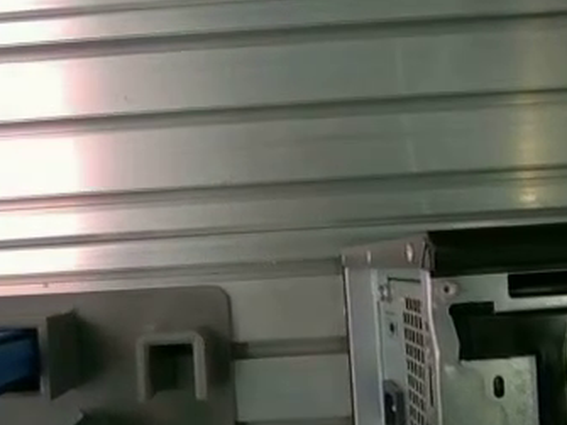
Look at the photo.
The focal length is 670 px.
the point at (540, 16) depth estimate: 35.3 centimeters
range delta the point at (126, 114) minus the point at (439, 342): 17.0 centimeters
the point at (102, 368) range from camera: 32.5 centimeters
